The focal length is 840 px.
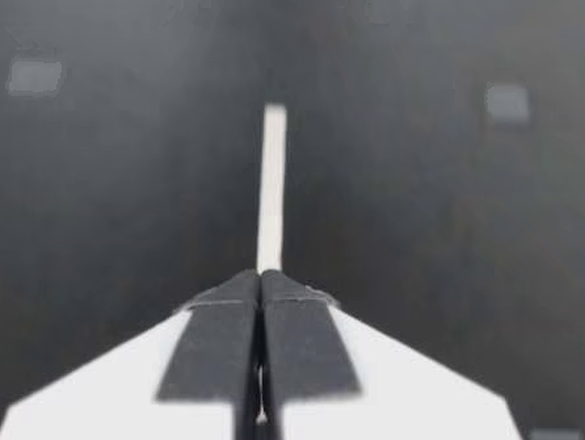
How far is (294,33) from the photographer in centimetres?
39.3

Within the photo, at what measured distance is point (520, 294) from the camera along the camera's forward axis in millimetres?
331

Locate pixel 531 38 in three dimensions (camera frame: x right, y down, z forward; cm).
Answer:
(11.2, -8.5, 39.7)

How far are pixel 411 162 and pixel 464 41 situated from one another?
75mm

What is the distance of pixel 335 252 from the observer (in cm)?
33.7

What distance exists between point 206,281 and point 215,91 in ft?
0.31

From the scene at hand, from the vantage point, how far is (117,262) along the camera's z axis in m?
0.33

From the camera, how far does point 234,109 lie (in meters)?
0.37

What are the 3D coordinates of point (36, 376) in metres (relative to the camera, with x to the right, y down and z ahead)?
(-0.094, 0.058, 0.304)

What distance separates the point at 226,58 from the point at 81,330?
144 millimetres

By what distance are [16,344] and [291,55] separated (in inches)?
6.97

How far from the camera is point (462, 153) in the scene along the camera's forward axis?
14.27 inches

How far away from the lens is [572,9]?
0.41 meters

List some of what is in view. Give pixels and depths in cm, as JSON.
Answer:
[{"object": "strip", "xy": [272, 184], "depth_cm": 35.1}]

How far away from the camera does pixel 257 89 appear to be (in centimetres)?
37.6
